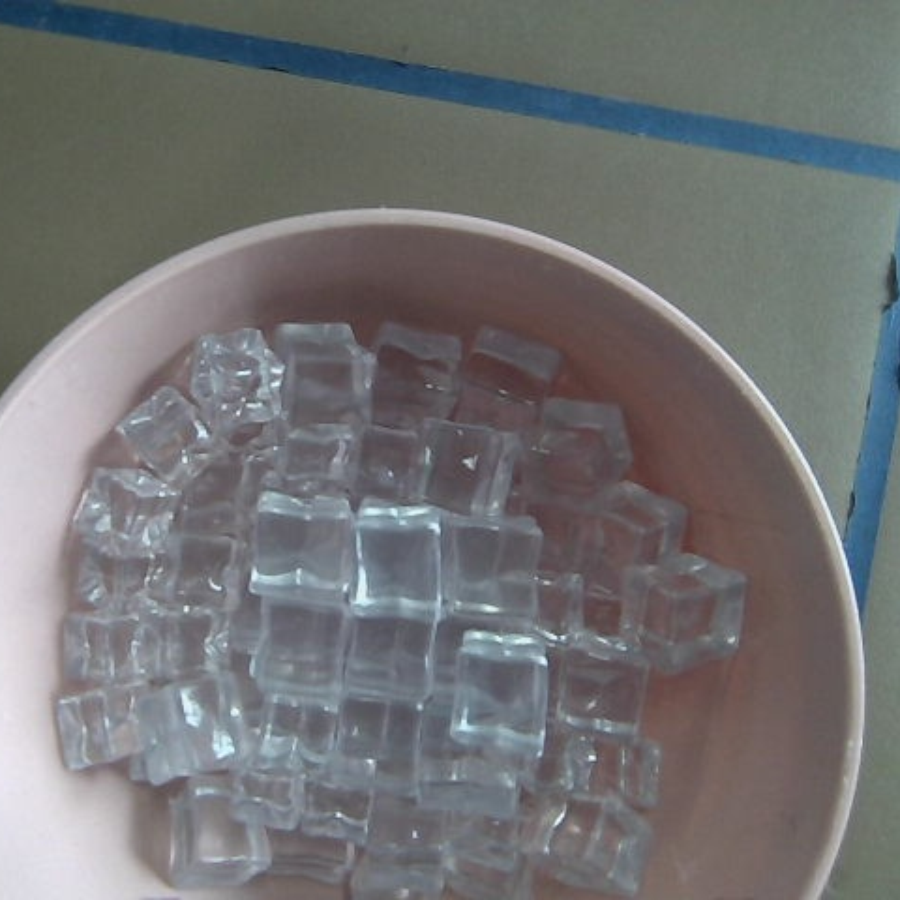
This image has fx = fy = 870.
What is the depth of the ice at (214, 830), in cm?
24.6
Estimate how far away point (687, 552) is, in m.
0.23
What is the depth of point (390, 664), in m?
0.22
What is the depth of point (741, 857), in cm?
20.4
